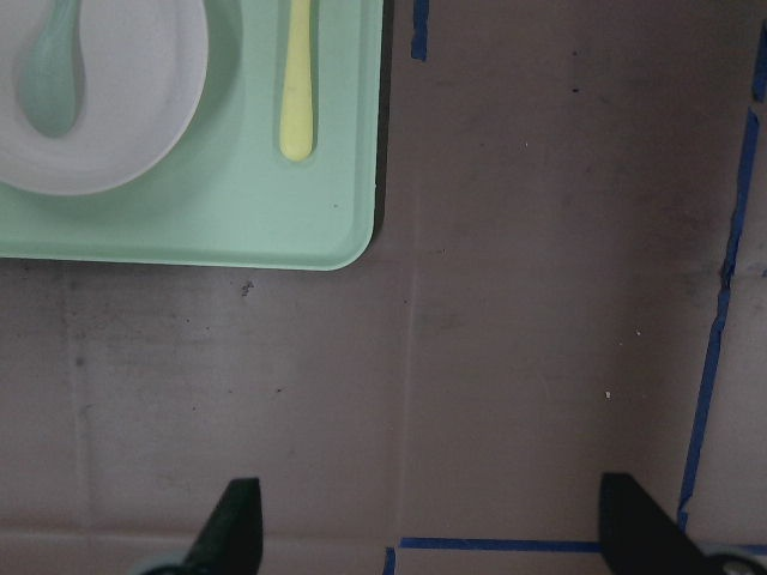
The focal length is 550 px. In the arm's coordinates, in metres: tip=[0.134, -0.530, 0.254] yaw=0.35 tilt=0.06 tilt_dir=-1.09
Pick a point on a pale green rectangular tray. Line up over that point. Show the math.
Pale green rectangular tray: pixel (224, 203)
Going straight down, the gripper lands at: (400, 312)
Error right in the picture ~ -0.123 m
Error up in the picture ~ 0.083 m
Picture right, in the arm's axes = (cos(yaw), sin(yaw)) = (cos(0.35), sin(0.35)) = (0.939, 0.343)
Picture up, in the arm's axes = (-sin(yaw), cos(yaw)) = (-0.343, 0.939)
Move = error right * picture right + error up * picture up = -0.123 * (0.939, 0.343) + 0.083 * (-0.343, 0.939) = (-0.144, 0.036) m
Goal = tip + move = (0.134, -0.530) + (-0.144, 0.036) = (-0.010, -0.494) m
Distance to move = sqrt((-0.144)**2 + 0.036**2) = 0.148 m
Lined up before the move (within 0.02 m)? 0.148 >= 0.02, so no
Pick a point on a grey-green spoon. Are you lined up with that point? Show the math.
Grey-green spoon: pixel (49, 72)
Going straight down, the gripper lands at: (400, 312)
Error right in the picture ~ -0.231 m
Error up in the picture ~ 0.172 m
Picture right, in the arm's axes = (cos(yaw), sin(yaw)) = (cos(0.35), sin(0.35)) = (0.939, 0.343)
Picture up, in the arm's axes = (-sin(yaw), cos(yaw)) = (-0.343, 0.939)
Move = error right * picture right + error up * picture up = -0.231 * (0.939, 0.343) + 0.172 * (-0.343, 0.939) = (-0.276, 0.082) m
Goal = tip + move = (0.134, -0.530) + (-0.276, 0.082) = (-0.142, -0.448) m
Distance to move = sqrt((-0.276)**2 + 0.082**2) = 0.288 m
Lined up (within 0.02 m)? 0.288 >= 0.02, so no
